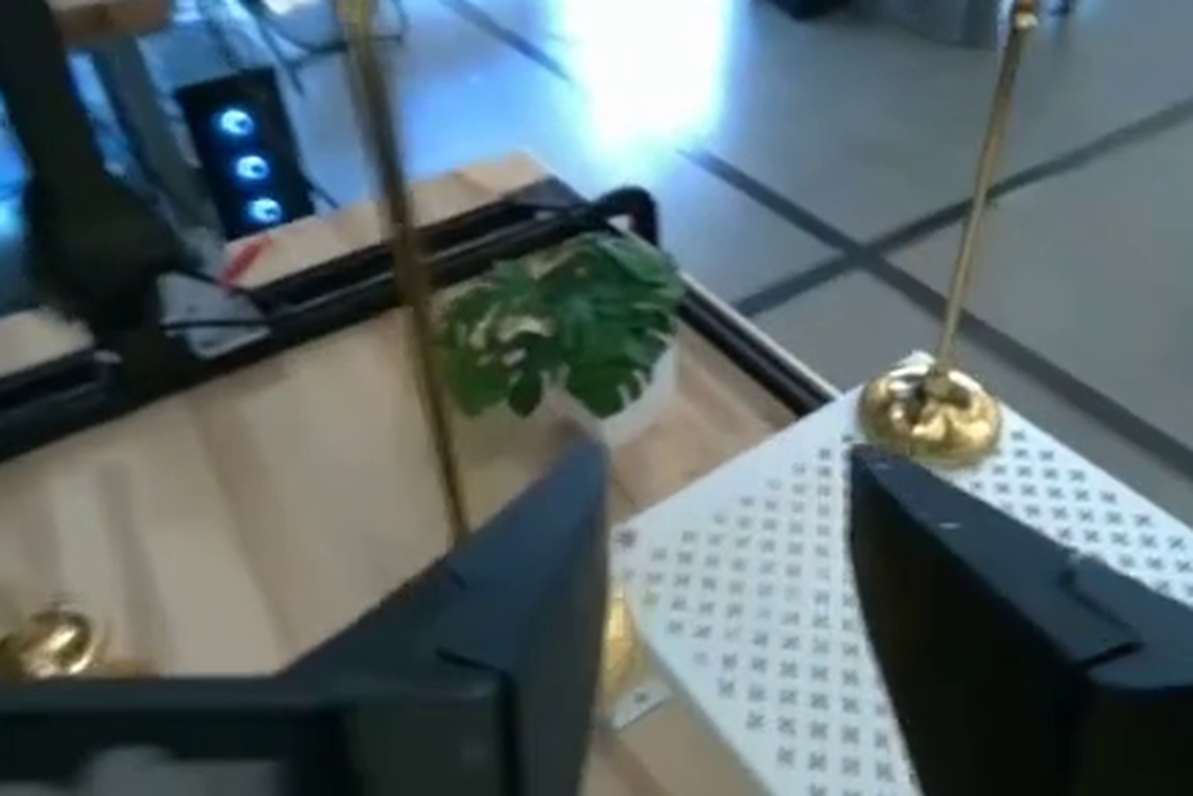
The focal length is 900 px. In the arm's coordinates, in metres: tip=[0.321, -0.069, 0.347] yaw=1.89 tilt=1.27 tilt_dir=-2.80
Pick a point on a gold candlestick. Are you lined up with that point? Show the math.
Gold candlestick: at (927, 411)
Spot straight below the gripper: below the image
Gap right in the image ≈ 0.098 m
Gap up in the image ≈ 0.239 m
Image right, in the arm's axes = (cos(yaw), sin(yaw)) = (cos(1.89), sin(1.89)) = (-0.314, 0.949)
Image up, in the arm's axes = (-sin(yaw), cos(yaw)) = (-0.949, -0.314)
Move = gap right · image right + gap up · image up = 0.098 · (-0.314, 0.949) + 0.239 · (-0.949, -0.314) = (-0.258, 0.018) m
New position = tip + move = (0.321, -0.069) + (-0.258, 0.018) = (0.063, -0.051) m
Length of the move = √((-0.258)² + 0.018²) = 0.259 m
Lined up (within 0.02 m)? 0.259 ≥ 0.02, so no
